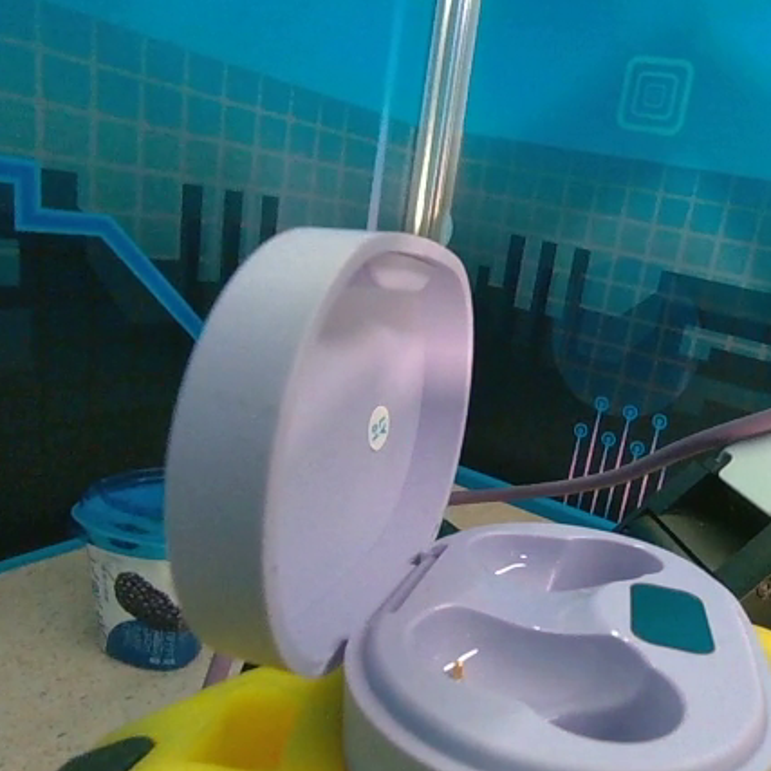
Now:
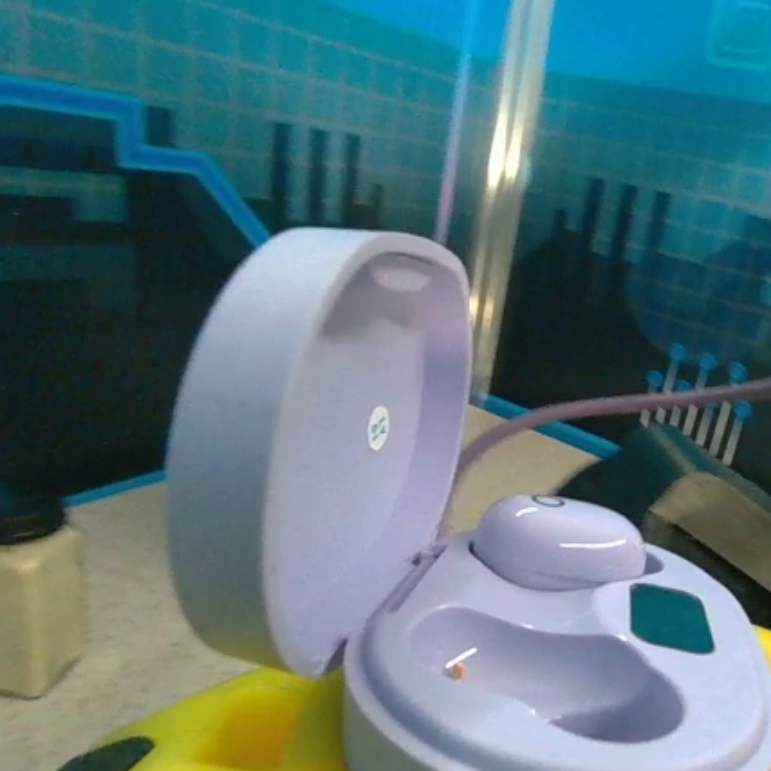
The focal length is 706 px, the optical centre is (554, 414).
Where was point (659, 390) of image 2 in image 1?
[587, 443]
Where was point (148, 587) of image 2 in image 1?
[35, 673]
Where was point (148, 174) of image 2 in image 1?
[48, 237]
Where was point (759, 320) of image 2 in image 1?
[678, 372]
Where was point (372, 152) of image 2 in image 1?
[290, 213]
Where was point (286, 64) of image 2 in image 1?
[197, 127]
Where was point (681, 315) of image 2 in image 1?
[603, 367]
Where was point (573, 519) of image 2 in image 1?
moved
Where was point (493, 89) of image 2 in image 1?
[414, 151]
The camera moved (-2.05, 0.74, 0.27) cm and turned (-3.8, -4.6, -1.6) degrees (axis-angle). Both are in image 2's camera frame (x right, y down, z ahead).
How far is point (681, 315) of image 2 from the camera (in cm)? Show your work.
In image 1: (603, 367)
Lens distortion: small
Corrected for the turn = (603, 367) rotated by (3.8, 4.6, 1.6) degrees = (663, 321)
Parallax in x = 663 − 681 = -18 px
Pixels from centre = 663 − 554 = 109 px
Depth = (focal length × move right − pixels from centre × move ahead) ÷ parallax = (706 × (-2.05) − 109 × 0.27) ÷ (-18) = (-1447.3 − 29.43) ÷ (-18) = -1476.73 ÷ (-18) = 82.0 cm
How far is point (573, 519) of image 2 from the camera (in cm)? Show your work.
In image 1: it moved, so can't triangulate
Depth by eye ≈ 8.1 cm
